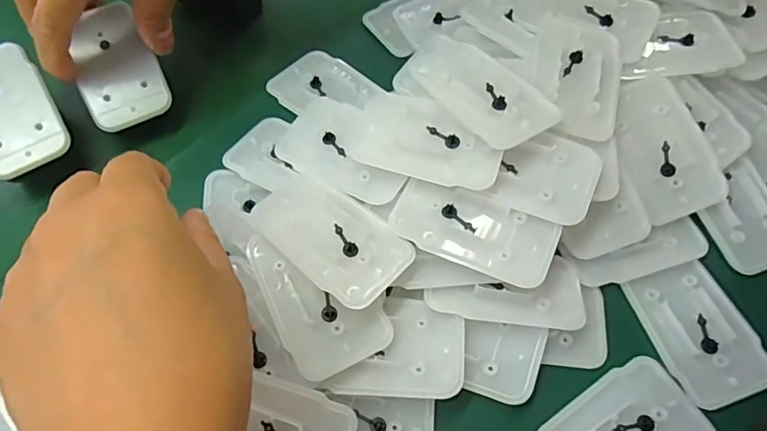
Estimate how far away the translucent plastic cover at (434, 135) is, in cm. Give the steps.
Opposite edges: (358, 120), (500, 164)
Actual size ≈ 6.9 cm
Size in pixels = √((500 − 358)² + (164 − 120)²) = 149 px
Focal length ≈ 540 px
Depth = focal length × actual size ÷ size in pixels = 540 × 6.9 ÷ 149 = 25.0 cm
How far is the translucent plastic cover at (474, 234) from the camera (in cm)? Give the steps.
Opposite edges: (393, 206), (548, 267)
Actual size ≈ 7.2 cm
Size in pixels = √((548 − 393)² + (267 − 206)²) = 167 px
Depth = focal length × actual size ÷ size in pixels = 540 × 7.2 ÷ 167 = 23.3 cm
